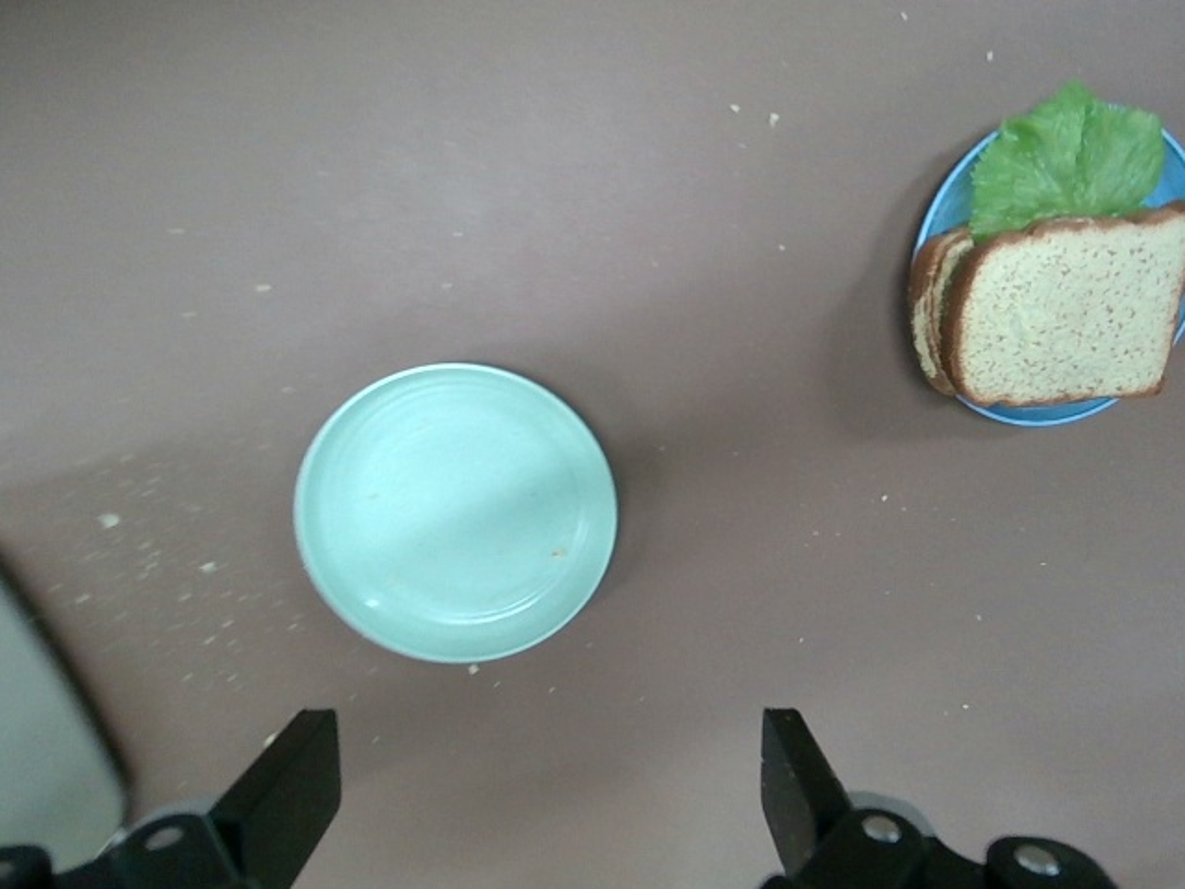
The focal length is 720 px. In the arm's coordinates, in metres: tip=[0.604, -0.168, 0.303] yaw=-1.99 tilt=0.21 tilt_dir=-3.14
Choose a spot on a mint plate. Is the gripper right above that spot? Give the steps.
Mint plate: pixel (456, 512)
Where the gripper would land: (540, 423)
Gap right in the picture ≈ -0.057 m
Gap up in the picture ≈ -0.058 m
Picture right, in the arm's axes = (cos(yaw), sin(yaw)) = (cos(-1.99), sin(-1.99)) = (-0.407, -0.913)
Picture up, in the arm's axes = (-sin(yaw), cos(yaw)) = (0.913, -0.407)
Move = gap right × picture right + gap up × picture up = -0.057 × (-0.407, -0.913) + (-0.058) × (0.913, -0.407) = (-0.030, 0.076) m
Goal = tip + move = (0.604, -0.168) + (-0.030, 0.076) = (0.574, -0.092) m
Length of the move = √((-0.030)² + 0.076²) = 0.082 m
Lined up (within 0.02 m)? 0.082 ≥ 0.02, so no
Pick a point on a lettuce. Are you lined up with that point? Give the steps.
Lettuce: pixel (1063, 160)
Where the gripper would land: (540, 423)
Gap right in the picture ≈ 0.313 m
Gap up in the picture ≈ 0.150 m
Picture right, in the arm's axes = (cos(yaw), sin(yaw)) = (cos(-1.99), sin(-1.99)) = (-0.407, -0.913)
Picture up, in the arm's axes = (-sin(yaw), cos(yaw)) = (0.913, -0.407)
Move = gap right × picture right + gap up × picture up = 0.313 × (-0.407, -0.913) + 0.150 × (0.913, -0.407) = (0.010, -0.347) m
Goal = tip + move = (0.604, -0.168) + (0.010, -0.347) = (0.614, -0.515) m
Length of the move = √(0.010² + (-0.347)²) = 0.347 m
Lined up (within 0.02 m)? 0.347 ≥ 0.02, so no
